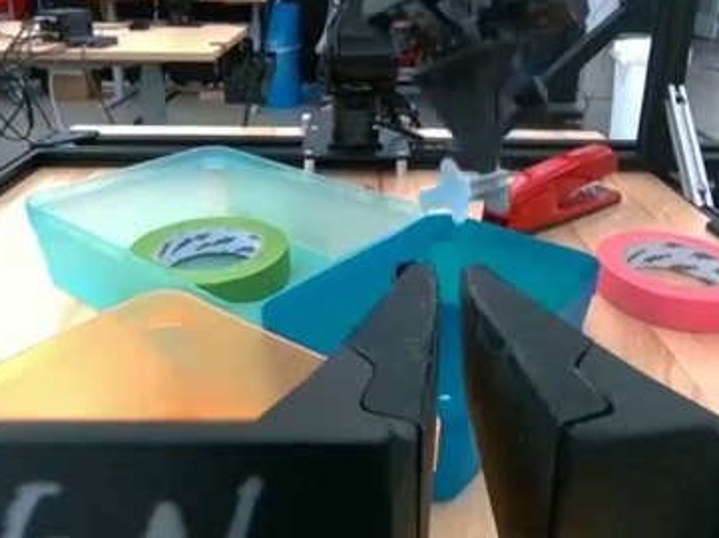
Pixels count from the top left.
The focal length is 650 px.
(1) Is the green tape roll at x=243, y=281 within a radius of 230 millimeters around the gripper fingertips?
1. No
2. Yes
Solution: 1.
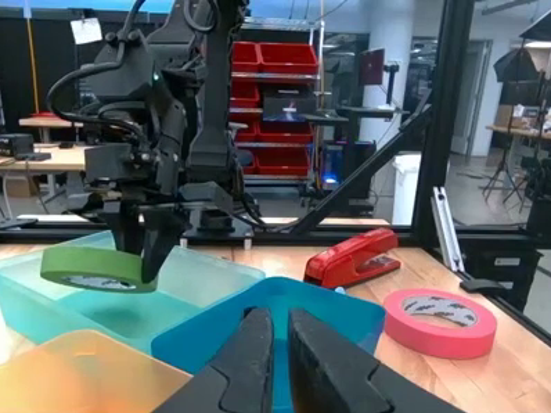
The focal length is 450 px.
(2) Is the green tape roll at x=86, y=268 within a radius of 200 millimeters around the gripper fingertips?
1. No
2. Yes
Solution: 1.
